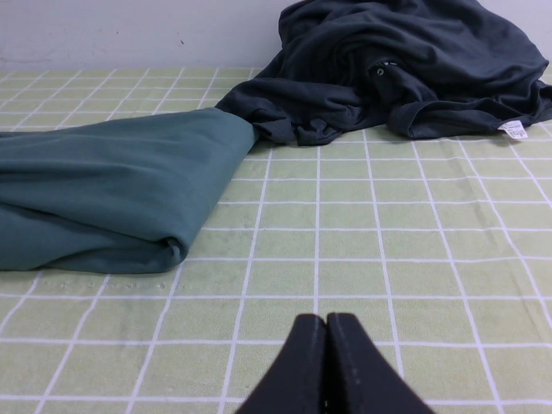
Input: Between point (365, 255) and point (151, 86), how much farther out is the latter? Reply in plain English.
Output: In this image, point (151, 86) is behind point (365, 255) by roughly 12.1 inches.
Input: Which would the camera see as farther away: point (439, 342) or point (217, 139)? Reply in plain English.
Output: Of point (439, 342) and point (217, 139), the camera is farther from point (217, 139).
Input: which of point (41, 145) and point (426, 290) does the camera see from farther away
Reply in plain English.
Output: Comparing point (426, 290) and point (41, 145), the more distant object is point (41, 145).
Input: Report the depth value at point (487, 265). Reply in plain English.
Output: The estimated depth of point (487, 265) from the camera is 14.0 inches.
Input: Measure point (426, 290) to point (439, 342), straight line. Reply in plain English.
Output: Straight-line distance, point (426, 290) to point (439, 342): 1.8 inches.
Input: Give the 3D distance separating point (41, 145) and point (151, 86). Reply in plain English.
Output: Point (41, 145) and point (151, 86) sit about 10.6 inches from each other.
